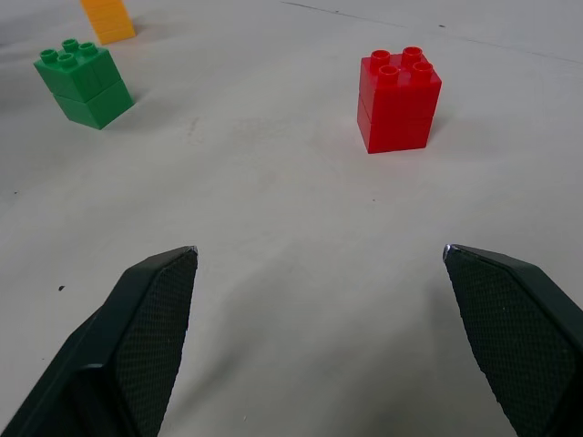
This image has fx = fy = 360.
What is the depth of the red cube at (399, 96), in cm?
17.1
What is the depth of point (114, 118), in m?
0.218
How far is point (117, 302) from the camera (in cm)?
6.6
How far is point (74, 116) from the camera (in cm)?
21.5
